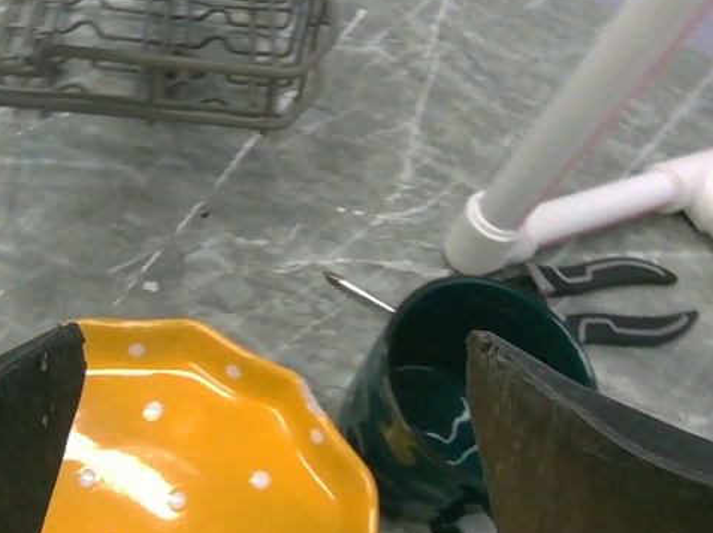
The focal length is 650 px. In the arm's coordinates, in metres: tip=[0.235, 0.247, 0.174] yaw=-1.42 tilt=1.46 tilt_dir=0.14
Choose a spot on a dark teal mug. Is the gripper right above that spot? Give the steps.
Dark teal mug: at (404, 423)
Spot straight below the gripper: (232, 492)
Error right in the picture ~ 0.057 m
Error up in the picture ~ 0.014 m
Picture right, in the arm's axes = (cos(yaw), sin(yaw)) = (cos(-1.42), sin(-1.42)) = (0.150, -0.989)
Picture up, in the arm's axes = (-sin(yaw), cos(yaw)) = (0.989, 0.150)
Move = error right * picture right + error up * picture up = 0.057 * (0.150, -0.989) + 0.014 * (0.989, 0.150) = (0.022, -0.054) m
Target = tip + move = (0.235, 0.247) + (0.022, -0.054) = (0.257, 0.193) m
Distance to move = sqrt(0.022**2 + (-0.054)**2) = 0.058 m
Lined up (within 0.02 m)? 0.058 >= 0.02, so no
